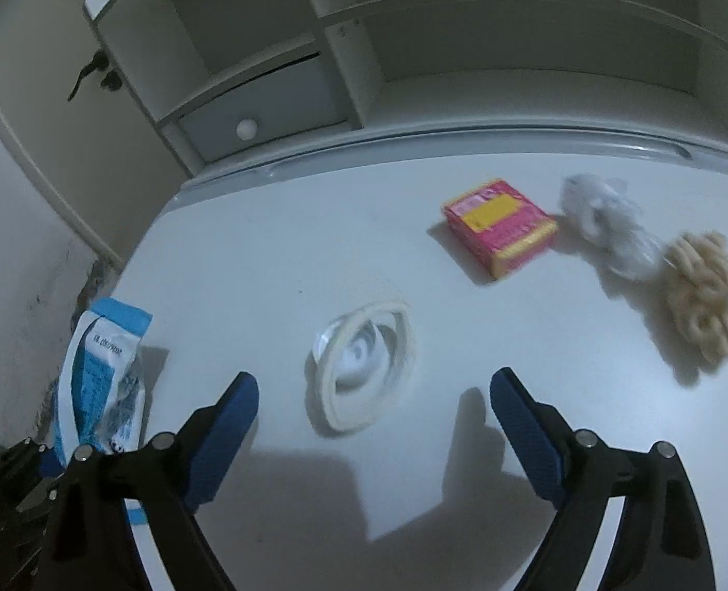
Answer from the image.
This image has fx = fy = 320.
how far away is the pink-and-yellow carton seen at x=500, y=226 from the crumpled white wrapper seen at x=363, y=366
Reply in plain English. distance from the crumpled white wrapper seen at x=363, y=366 to the pink-and-yellow carton seen at x=500, y=226 is roughly 9.3 cm
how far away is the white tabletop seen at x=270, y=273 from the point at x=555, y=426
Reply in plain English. distance from the point at x=555, y=426 to the white tabletop seen at x=270, y=273 is roughly 17.8 cm
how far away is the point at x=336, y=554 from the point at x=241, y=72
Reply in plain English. distance from the point at x=241, y=72 to the point at x=336, y=554 is roughly 36.9 cm
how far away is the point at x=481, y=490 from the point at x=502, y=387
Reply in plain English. distance from the point at x=502, y=387 to the point at x=481, y=490 is roughly 4.4 cm
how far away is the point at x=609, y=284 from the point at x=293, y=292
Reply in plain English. distance from the point at x=293, y=292 to the point at x=609, y=284 is roughly 17.3 cm
